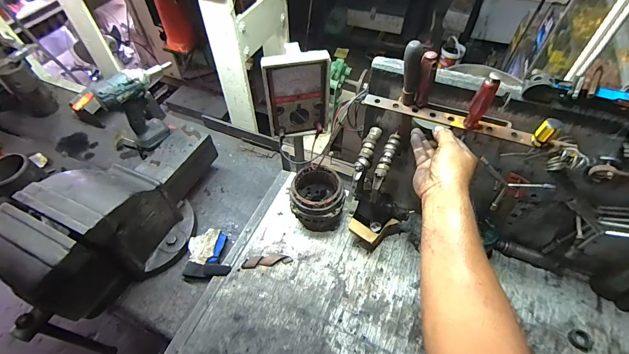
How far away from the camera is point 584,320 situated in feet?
2.20

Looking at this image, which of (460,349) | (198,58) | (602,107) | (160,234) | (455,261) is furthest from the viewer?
(198,58)

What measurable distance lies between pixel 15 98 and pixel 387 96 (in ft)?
4.34

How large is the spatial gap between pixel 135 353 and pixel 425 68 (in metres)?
1.59

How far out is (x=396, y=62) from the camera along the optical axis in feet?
1.82

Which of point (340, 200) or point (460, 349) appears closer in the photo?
point (460, 349)

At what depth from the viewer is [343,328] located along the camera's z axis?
666 mm

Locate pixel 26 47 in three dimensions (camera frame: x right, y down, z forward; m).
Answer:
(-0.888, -0.398, 0.943)

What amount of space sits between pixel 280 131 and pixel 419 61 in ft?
0.96

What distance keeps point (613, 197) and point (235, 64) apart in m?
0.96

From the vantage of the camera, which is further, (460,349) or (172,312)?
(172,312)

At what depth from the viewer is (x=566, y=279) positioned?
2.406 feet

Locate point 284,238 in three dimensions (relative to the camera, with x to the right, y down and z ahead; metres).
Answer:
(-0.078, 0.154, 0.796)

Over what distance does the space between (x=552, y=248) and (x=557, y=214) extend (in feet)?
0.23

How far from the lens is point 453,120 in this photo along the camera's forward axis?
54.2 cm

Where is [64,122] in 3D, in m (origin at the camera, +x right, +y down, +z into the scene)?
(-0.926, -0.202, 1.133)

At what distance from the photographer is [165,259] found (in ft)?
2.48

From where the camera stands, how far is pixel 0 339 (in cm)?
132.6

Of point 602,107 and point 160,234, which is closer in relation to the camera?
point 602,107

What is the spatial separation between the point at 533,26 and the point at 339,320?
1.44 m

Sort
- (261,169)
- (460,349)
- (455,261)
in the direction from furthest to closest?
(261,169) > (455,261) > (460,349)

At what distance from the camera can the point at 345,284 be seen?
0.72 meters

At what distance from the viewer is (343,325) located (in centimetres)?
66.8
